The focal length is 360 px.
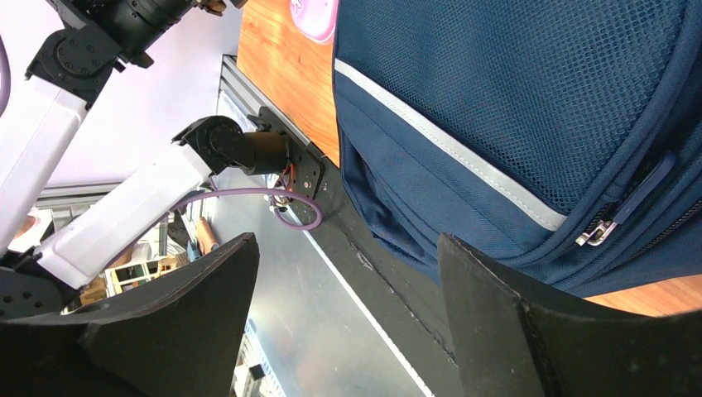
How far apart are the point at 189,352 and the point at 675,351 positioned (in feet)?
0.30

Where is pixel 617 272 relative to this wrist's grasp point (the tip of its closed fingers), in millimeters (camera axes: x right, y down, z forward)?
(131, 17, 13)

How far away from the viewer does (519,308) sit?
0.245ft

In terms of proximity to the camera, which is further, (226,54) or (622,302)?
(226,54)

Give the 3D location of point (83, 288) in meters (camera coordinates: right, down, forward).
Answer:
(-0.283, 0.098, 0.376)

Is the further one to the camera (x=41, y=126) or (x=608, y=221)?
(x=41, y=126)

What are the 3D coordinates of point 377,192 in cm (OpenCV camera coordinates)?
(2.7, -0.4, 31.4)

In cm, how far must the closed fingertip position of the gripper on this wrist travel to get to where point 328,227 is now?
33.6

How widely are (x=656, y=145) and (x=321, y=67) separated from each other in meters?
0.39

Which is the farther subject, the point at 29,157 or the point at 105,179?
the point at 105,179

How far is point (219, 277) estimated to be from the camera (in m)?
0.10

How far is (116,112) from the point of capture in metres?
0.66

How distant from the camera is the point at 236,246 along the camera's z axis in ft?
0.40

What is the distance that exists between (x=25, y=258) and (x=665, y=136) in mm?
513

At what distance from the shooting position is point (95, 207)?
0.39 metres

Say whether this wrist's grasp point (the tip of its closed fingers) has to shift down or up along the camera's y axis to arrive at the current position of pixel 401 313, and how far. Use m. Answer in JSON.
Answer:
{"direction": "down", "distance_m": 0.109}

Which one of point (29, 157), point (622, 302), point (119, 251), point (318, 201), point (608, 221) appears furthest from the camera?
point (318, 201)

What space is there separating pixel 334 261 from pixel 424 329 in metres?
0.16

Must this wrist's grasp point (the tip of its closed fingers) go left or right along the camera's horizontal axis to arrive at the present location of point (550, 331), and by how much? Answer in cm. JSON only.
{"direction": "right", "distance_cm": 4.2}

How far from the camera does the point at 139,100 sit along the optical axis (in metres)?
0.67

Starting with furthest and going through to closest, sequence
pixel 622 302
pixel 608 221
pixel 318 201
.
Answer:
pixel 318 201
pixel 622 302
pixel 608 221

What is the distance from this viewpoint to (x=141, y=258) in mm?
1398

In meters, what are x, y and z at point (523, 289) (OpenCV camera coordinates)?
(0.042, 0.022, 0.084)

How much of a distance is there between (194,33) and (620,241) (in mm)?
725

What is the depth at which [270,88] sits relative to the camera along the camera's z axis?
57.9 centimetres

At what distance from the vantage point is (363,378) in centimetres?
46.0

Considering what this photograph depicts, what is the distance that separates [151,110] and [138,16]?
0.35m
